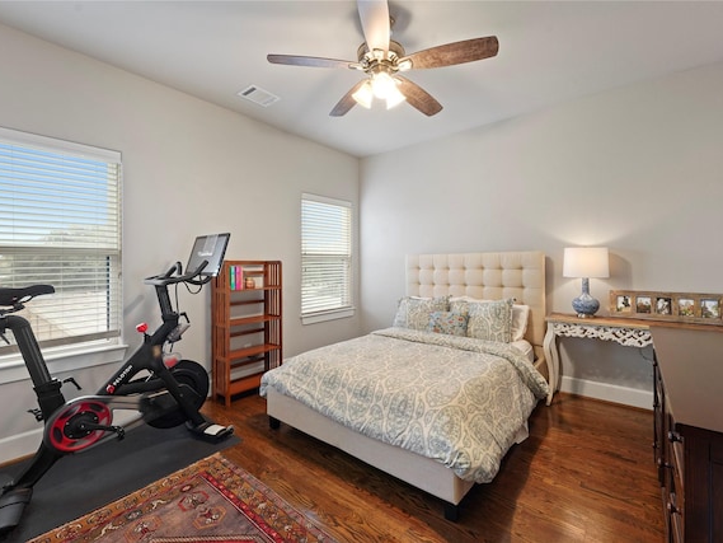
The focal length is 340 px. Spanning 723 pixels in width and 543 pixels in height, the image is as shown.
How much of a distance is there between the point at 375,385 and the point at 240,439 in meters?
1.23

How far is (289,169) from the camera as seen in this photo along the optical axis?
408cm

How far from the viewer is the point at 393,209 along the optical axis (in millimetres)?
4636

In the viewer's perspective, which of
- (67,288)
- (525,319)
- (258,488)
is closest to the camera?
(258,488)

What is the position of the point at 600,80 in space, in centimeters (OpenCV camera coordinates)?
(205, -163, 287)

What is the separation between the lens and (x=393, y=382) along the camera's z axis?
2.10 meters

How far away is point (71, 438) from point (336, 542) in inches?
66.0

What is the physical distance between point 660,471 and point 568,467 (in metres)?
0.47

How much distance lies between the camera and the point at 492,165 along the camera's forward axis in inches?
148

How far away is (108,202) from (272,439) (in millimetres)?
2265

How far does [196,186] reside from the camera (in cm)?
327

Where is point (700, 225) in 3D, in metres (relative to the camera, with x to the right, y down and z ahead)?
(2.75, -0.37, 2.69)

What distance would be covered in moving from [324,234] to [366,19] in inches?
116

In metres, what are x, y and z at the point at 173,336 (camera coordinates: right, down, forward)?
(-1.41, 0.49, 2.58)

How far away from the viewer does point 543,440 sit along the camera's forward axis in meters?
2.48

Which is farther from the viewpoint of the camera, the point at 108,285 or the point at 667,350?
the point at 108,285

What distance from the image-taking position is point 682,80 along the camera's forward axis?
8.99 feet

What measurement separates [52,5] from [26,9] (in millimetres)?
195

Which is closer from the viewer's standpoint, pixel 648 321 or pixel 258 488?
pixel 258 488

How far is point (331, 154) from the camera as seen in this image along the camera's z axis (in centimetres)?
458

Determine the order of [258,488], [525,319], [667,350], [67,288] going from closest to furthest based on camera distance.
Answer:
[667,350]
[258,488]
[67,288]
[525,319]

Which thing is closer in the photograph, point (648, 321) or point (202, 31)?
point (202, 31)

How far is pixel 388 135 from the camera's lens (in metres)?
4.10
